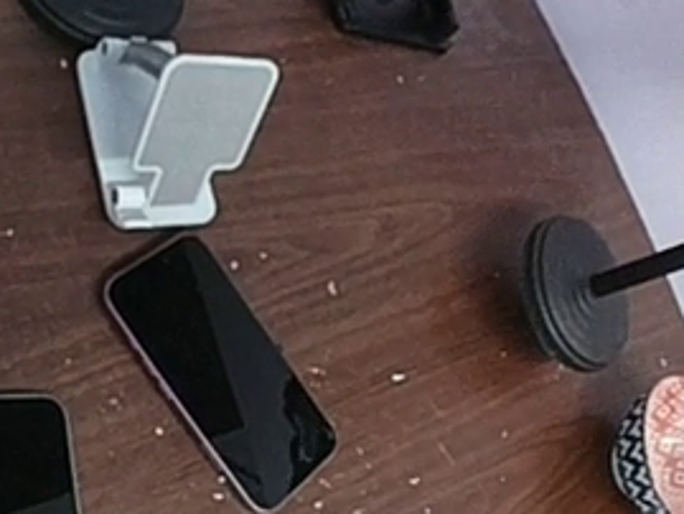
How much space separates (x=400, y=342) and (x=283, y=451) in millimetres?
123

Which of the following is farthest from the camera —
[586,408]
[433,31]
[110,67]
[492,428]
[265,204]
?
[433,31]

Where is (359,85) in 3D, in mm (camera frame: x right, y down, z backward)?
(13, -122, -604)

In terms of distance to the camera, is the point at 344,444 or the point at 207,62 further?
the point at 344,444

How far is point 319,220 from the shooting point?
53.2cm

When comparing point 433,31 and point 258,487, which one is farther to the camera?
point 433,31

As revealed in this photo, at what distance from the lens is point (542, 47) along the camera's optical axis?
785 millimetres

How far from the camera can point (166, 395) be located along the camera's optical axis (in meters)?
0.425

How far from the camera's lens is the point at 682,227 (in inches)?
32.04

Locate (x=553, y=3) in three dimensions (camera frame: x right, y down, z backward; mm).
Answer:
(227, -268, -870)

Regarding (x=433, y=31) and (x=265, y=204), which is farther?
(x=433, y=31)

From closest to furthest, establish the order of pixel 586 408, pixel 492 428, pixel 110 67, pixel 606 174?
pixel 110 67, pixel 492 428, pixel 586 408, pixel 606 174

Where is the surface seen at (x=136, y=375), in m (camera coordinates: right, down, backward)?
(-0.103, 0.060, -0.420)

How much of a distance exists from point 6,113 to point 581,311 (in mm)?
390

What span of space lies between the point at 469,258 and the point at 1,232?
328mm

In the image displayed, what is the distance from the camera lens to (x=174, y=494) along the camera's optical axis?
0.407 metres

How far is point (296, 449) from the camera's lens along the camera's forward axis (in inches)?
17.76

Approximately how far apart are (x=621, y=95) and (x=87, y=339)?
627 millimetres

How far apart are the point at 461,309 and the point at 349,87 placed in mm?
173

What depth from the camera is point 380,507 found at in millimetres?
478

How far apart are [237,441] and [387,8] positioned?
368 millimetres

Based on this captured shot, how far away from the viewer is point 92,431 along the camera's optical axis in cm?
39.5

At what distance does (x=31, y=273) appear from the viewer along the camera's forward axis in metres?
0.405
